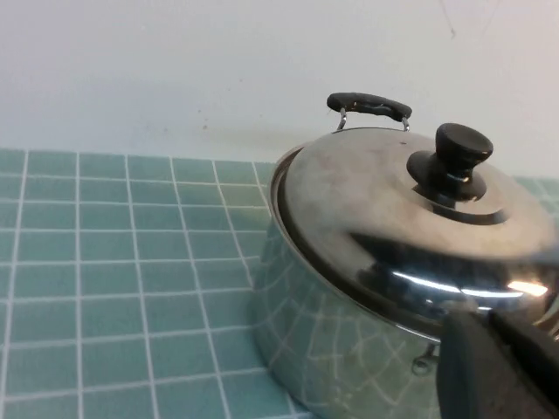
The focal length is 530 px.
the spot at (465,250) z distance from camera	12in
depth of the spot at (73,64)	21in
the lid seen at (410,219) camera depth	13in
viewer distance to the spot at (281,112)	24in
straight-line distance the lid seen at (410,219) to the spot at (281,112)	13in
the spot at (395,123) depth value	25in
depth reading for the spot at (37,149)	23in
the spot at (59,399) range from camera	14in
